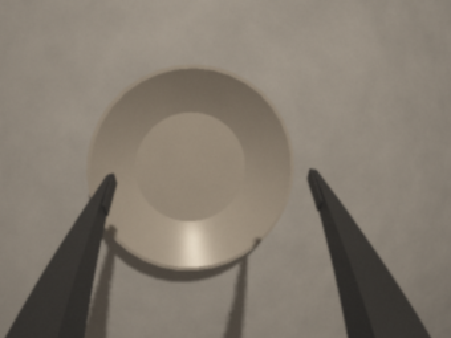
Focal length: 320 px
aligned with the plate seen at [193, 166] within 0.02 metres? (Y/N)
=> N
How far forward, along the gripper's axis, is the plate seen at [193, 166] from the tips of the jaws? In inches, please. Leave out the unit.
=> 2.4
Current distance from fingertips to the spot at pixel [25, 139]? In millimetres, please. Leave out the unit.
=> 159
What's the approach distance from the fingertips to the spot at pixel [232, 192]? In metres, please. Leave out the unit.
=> 0.052
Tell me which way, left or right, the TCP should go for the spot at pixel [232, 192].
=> right
